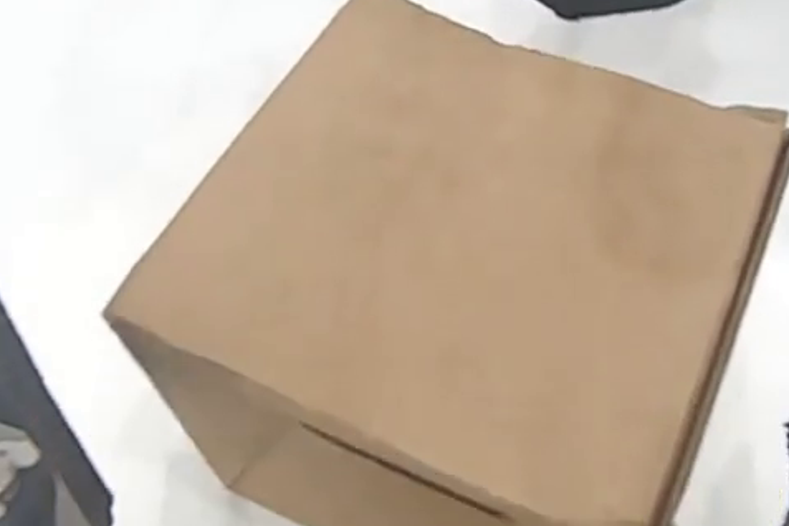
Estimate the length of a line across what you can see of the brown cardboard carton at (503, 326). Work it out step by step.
Actual span ≈ 7.9 cm
Edge pixels: (176, 218), (711, 396)
Span in the image = sqrt((711 - 176)^2 + (396 - 218)^2) = 564 px
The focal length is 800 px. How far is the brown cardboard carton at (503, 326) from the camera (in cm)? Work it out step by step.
Depth = focal length * actual span / span in the image = 800 * 7.9 / 564 = 11.2 cm
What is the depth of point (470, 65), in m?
0.135
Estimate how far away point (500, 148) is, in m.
0.125
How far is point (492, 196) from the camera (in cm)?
12.0
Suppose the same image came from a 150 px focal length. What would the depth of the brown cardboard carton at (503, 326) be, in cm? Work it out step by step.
Depth = focal length * actual span / span in the image = 150 * 7.9 / 564 = 2.1 cm
